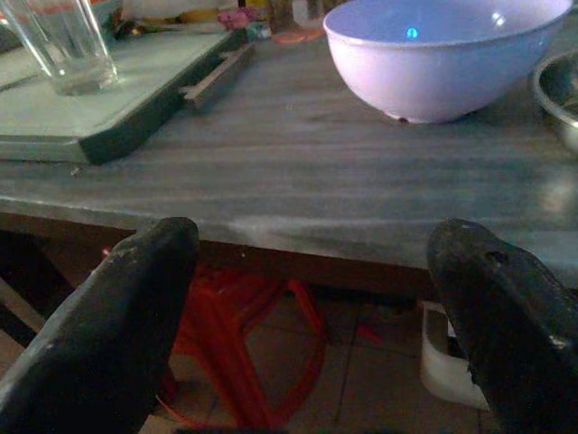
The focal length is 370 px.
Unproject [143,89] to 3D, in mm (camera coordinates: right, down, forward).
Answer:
(-133, -113, 326)

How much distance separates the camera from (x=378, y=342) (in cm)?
87.6

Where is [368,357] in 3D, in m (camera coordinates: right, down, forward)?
(0.180, 0.330, 0.855)

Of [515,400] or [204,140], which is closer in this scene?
[515,400]

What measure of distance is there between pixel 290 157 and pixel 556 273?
0.521 ft

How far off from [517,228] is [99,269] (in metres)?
0.177

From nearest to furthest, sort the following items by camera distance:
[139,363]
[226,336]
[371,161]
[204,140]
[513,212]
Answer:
1. [139,363]
2. [513,212]
3. [371,161]
4. [204,140]
5. [226,336]

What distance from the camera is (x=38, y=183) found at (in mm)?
270

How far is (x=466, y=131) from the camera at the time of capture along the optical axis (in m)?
0.237

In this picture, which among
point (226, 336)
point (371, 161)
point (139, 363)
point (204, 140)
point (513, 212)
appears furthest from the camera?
point (226, 336)

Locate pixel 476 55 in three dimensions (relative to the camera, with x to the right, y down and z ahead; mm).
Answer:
(99, -87, 195)

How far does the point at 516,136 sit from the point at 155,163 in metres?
0.243

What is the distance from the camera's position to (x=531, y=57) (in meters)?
0.204

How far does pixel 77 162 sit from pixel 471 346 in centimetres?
29.5

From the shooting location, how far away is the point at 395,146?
9.27 inches

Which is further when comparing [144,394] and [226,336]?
[226,336]

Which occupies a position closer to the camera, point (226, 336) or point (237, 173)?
point (237, 173)

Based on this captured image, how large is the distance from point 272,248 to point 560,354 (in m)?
0.158

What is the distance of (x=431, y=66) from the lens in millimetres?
207

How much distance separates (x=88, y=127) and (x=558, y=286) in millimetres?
307

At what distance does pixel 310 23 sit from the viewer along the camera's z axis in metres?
0.461

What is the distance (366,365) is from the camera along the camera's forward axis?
2.769 ft

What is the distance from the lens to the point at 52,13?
12.39 inches
